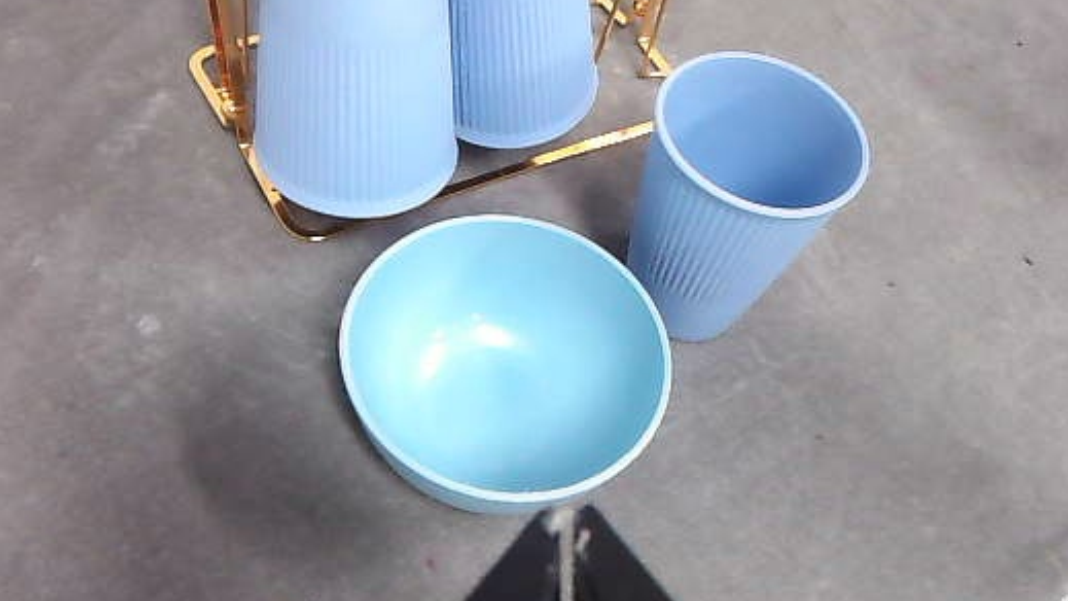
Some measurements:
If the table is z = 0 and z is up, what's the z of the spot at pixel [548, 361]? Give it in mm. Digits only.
17
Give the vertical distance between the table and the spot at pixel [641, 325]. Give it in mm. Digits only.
52
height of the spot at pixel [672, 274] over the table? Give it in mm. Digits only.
51
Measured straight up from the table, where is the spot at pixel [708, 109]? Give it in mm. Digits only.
88
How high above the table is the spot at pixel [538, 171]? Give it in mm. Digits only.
0
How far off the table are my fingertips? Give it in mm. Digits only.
227
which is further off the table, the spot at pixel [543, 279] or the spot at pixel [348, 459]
spot at pixel [543, 279]
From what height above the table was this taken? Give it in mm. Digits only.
343
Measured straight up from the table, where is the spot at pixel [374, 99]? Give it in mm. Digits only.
100
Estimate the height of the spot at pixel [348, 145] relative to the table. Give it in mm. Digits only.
80
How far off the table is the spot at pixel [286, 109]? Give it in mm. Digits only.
84
